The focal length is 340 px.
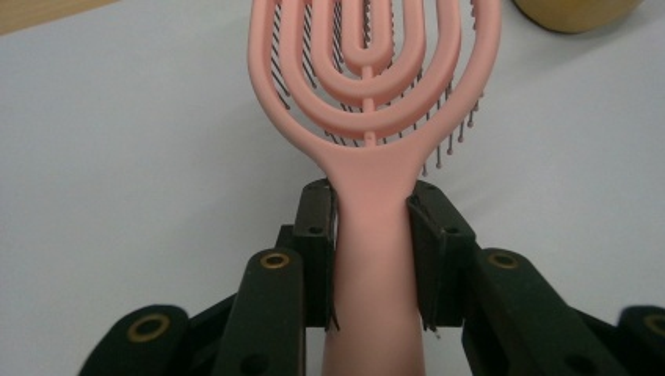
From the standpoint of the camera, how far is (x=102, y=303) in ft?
0.472

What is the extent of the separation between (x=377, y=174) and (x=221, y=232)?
0.100 metres

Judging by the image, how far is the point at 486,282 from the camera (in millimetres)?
64

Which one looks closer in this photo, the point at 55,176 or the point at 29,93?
the point at 55,176

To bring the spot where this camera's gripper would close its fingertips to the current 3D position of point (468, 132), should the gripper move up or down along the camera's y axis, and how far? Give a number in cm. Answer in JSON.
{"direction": "up", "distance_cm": 3.7}

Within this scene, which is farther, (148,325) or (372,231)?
(372,231)

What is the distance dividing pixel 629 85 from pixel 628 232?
3.66 inches

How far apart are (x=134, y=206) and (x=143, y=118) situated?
0.179 feet

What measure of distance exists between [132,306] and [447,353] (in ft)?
0.428

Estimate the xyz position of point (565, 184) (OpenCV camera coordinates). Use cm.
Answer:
(11.2, -0.2, 16.3)

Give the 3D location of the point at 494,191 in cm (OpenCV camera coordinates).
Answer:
(7.7, 0.2, 16.2)

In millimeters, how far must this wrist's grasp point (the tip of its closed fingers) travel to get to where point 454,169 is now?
76

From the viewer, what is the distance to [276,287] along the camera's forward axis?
0.208 ft

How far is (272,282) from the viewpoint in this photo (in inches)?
2.56

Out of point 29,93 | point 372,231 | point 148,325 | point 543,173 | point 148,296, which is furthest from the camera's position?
point 29,93

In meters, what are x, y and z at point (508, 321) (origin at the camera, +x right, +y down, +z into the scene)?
(0.028, 0.021, 0.054)

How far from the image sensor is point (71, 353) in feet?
0.444

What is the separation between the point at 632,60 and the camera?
0.647ft

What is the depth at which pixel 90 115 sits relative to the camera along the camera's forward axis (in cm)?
19.1

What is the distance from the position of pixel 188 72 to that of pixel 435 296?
0.194 m

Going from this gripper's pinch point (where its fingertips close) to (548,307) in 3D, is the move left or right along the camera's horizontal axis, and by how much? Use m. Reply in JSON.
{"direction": "right", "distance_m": 0.026}

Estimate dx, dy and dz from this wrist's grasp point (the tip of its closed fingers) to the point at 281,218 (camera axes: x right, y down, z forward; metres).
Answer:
(-0.034, 0.007, 0.045)

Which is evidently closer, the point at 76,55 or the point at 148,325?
the point at 148,325

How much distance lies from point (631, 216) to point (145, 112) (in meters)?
0.251

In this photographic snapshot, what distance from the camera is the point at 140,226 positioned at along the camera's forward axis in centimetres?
15.9

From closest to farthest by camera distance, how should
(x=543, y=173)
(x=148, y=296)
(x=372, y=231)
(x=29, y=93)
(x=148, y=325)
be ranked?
1. (x=148, y=325)
2. (x=372, y=231)
3. (x=148, y=296)
4. (x=543, y=173)
5. (x=29, y=93)

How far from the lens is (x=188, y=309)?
141 mm
